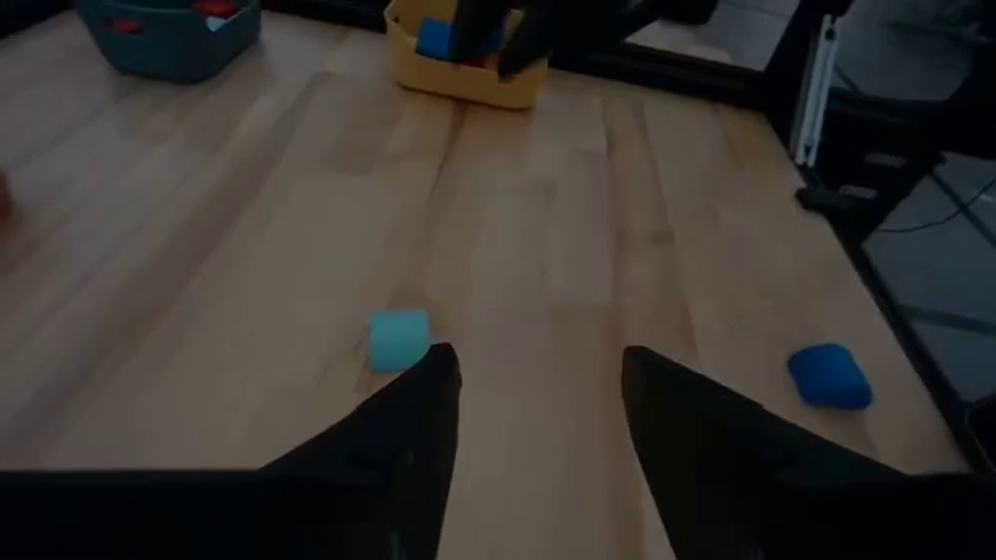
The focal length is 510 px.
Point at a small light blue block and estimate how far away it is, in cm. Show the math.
Location: (399, 327)
Edge pixels: (368, 342), (431, 340)
Span in pixels = √((431 − 368)² + (342 − 340)²) = 63 px
True span ≈ 3.1 cm
Distance from the camera = focal length × true span ÷ span in pixels = 510 × 3.1 ÷ 63 = 25.1 cm
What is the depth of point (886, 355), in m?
0.325
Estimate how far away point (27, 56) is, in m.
0.408
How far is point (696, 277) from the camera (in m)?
0.350
